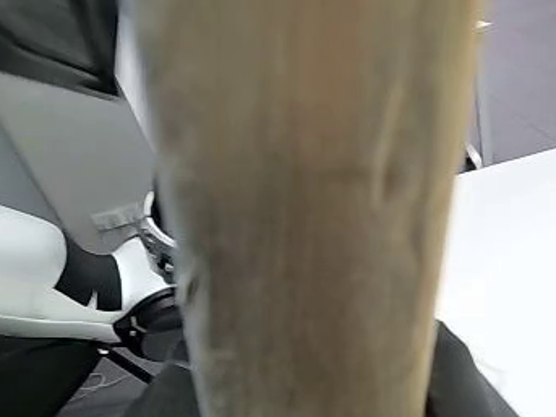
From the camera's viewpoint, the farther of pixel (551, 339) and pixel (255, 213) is pixel (551, 339).
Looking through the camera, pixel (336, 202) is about seven centimetres away.
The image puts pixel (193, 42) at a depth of seven centimetres.
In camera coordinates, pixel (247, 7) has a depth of six centimetres.
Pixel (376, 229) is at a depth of six centimetres.
